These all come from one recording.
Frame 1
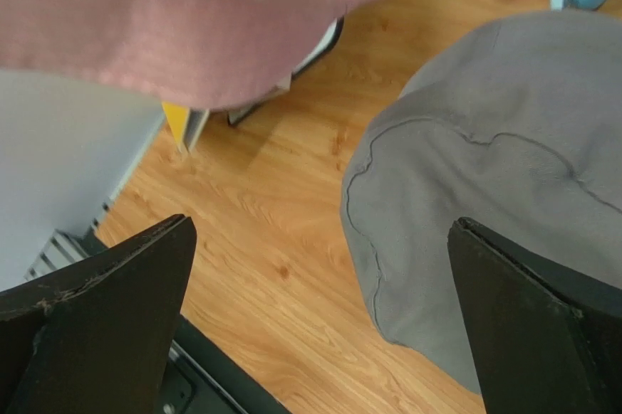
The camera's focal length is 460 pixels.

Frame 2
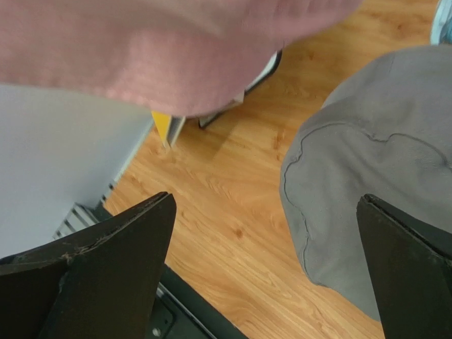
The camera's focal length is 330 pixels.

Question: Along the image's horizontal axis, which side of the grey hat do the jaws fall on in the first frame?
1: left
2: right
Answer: 1

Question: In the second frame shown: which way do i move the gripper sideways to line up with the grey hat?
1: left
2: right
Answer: 2

